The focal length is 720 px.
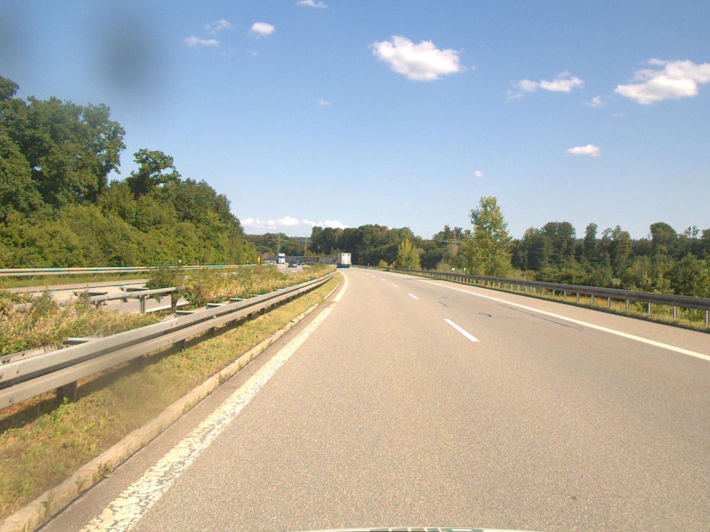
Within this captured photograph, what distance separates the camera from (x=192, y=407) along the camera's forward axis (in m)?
7.49

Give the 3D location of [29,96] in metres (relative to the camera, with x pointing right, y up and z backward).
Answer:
(-34.60, 17.27, -78.02)

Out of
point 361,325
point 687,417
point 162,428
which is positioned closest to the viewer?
point 162,428

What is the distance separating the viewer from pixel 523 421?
689 centimetres

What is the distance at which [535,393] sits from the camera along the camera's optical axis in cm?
841

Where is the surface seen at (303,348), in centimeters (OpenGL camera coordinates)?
(-91, -140, -1286)

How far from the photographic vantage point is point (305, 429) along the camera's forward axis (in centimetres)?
660

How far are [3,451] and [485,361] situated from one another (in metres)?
7.45

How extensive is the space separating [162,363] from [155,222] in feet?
216

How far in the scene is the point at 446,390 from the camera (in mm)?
8652

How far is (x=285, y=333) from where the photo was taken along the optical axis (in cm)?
1546

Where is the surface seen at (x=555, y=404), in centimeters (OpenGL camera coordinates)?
(220, -145, -779)

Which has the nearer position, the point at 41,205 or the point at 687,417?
the point at 687,417

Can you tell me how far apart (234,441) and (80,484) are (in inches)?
63.5

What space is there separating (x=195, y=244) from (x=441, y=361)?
6693cm

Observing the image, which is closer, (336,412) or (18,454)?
(18,454)

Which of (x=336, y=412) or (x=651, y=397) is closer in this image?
(x=336, y=412)

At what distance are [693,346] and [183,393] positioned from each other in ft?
32.8

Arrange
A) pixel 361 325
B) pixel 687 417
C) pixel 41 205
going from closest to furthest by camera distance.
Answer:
pixel 687 417, pixel 361 325, pixel 41 205

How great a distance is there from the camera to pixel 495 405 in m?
7.78

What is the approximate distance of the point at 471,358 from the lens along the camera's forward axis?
1158 cm

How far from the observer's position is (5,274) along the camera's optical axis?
104ft

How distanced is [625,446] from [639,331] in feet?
37.0
